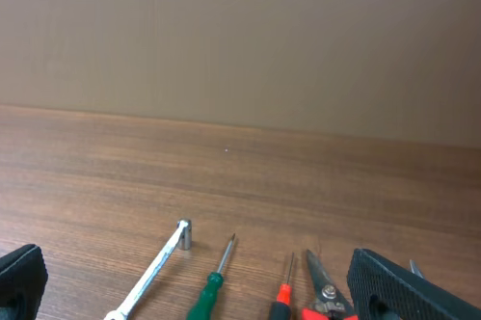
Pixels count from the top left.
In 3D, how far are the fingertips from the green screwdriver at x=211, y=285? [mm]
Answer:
207 millimetres
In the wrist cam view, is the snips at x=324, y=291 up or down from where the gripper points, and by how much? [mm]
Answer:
Down 164 millimetres
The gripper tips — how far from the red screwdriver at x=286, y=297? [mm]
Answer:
217 millimetres
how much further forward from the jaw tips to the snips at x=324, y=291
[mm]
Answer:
130 millimetres
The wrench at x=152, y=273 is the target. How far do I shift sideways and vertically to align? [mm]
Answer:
Left 43 millimetres; down 163 millimetres
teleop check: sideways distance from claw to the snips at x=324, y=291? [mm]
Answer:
Right 114 millimetres
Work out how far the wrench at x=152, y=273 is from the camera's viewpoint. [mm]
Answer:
299 millimetres
